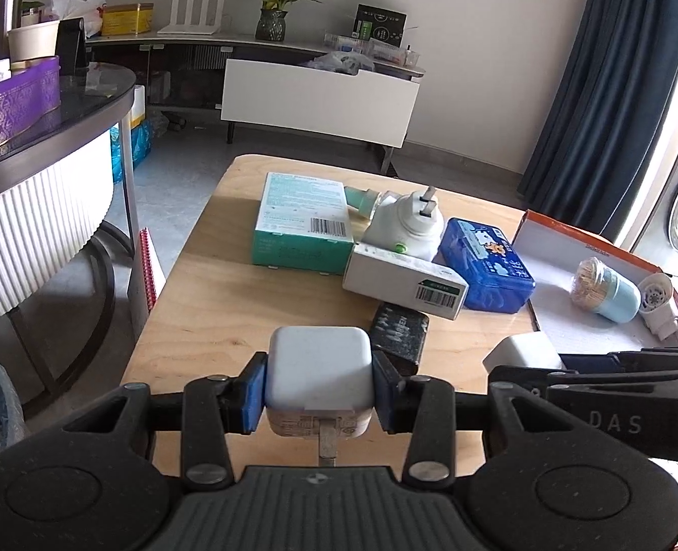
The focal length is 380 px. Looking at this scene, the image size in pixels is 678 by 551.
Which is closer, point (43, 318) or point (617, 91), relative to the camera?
point (43, 318)

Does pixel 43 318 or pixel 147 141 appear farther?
pixel 147 141

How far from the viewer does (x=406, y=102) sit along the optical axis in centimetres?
107.5

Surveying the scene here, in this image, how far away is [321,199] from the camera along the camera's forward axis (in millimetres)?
298

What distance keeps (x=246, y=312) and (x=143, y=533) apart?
0.192 metres

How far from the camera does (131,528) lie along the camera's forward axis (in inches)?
1.62

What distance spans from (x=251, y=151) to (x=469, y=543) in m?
1.440

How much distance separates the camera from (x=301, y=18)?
1.234 meters

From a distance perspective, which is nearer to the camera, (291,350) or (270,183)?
(291,350)

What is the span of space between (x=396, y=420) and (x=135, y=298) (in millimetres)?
605

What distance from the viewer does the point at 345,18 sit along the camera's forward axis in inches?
48.99

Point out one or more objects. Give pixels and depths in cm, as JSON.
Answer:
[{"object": "dark curved side table", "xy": [45, 132], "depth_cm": 26.0}, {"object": "wooden table", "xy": [220, 283], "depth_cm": 24.5}, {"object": "low TV cabinet", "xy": [321, 96], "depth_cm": 105.5}, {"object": "white cube charger", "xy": [319, 367], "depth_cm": 13.1}]

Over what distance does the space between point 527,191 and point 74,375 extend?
1.771 meters

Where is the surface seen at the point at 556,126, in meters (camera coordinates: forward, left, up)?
(1.346, -0.949, 0.638)

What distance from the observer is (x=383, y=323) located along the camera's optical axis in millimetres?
218

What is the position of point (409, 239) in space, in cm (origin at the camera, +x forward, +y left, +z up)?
(26.3, -5.0, 2.5)

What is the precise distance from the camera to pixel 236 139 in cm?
141.7

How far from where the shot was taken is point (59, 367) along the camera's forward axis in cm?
51.1
